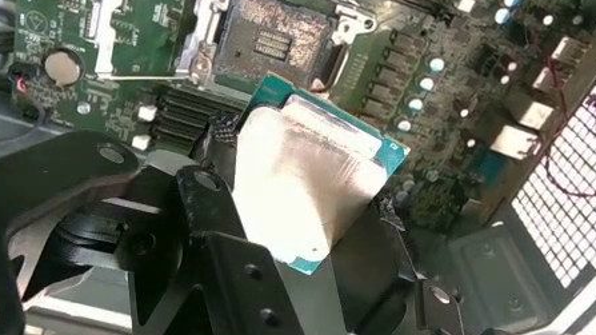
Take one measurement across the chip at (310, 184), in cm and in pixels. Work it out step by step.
Real span ≈ 4.0 cm
Endpoints: (236, 141), (358, 213)
Span in pixels = √((358 - 236)² + (213 - 141)²) = 142 px
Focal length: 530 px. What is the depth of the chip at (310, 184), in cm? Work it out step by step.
Distance = focal length · real span / span in pixels = 530 · 4.0 / 142 = 14.9 cm
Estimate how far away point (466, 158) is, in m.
0.342
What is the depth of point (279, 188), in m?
0.147
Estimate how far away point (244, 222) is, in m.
0.153
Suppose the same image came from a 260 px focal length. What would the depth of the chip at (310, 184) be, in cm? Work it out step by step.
Distance = focal length · real span / span in pixels = 260 · 4.0 / 142 = 7.3 cm
